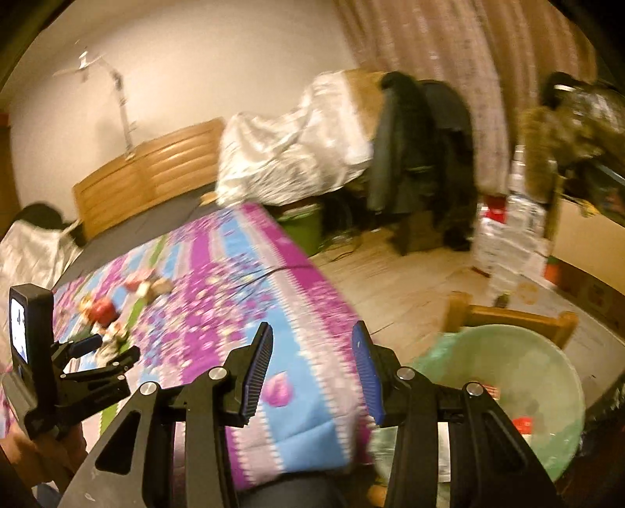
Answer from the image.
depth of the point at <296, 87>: 169.4 cm.
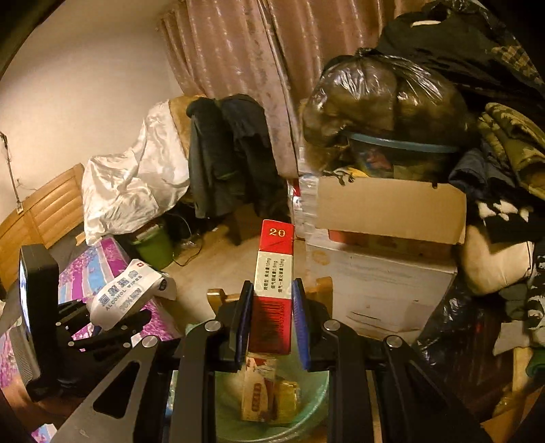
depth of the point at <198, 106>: 95.6 cm.
